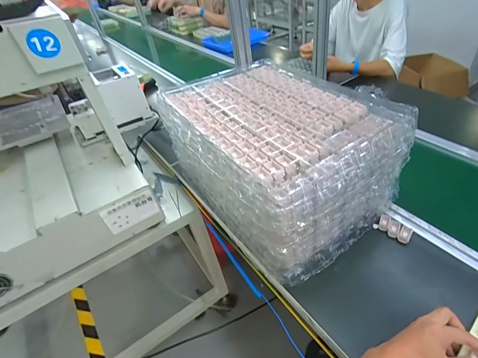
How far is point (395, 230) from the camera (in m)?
0.602
